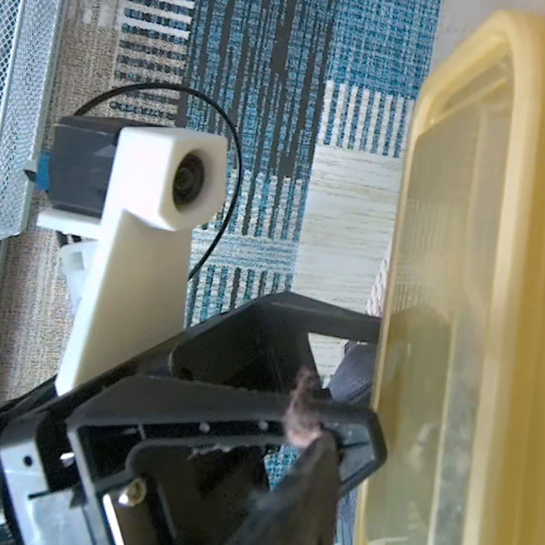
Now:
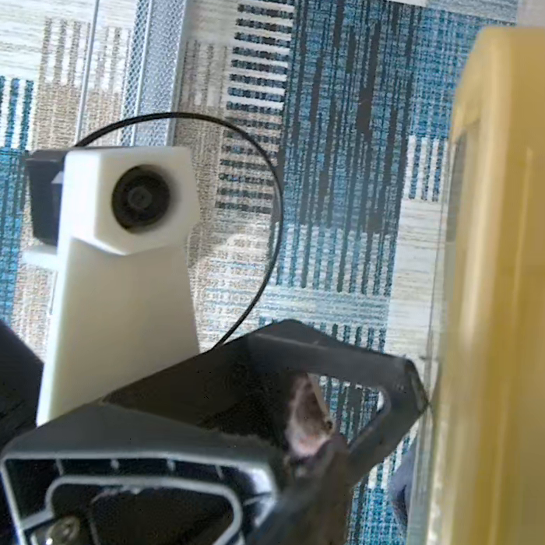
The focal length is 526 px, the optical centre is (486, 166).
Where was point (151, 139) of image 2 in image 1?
[33, 58]
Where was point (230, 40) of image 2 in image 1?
out of view
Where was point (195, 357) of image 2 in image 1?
moved
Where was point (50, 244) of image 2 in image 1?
moved
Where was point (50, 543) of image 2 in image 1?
moved
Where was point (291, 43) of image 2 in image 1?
out of view
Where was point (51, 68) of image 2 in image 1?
out of view
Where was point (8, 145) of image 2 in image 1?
out of view
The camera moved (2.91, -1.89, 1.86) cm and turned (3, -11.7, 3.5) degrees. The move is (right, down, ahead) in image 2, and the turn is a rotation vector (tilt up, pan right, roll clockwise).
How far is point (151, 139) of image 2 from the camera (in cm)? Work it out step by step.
Match in image 1: (33, 58)
Lens distortion: small, but non-square pixels can throw off triangulation
Depth by eye ~ 54.7 cm
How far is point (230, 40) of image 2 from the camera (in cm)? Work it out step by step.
Match in image 1: out of view, so can't triangulate
Depth by eye ~ 59.0 cm
